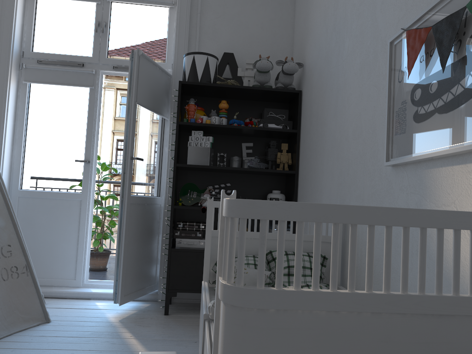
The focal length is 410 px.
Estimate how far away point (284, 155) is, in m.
3.121
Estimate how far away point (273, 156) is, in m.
3.162
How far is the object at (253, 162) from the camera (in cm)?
313.6
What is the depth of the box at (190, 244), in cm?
309.6
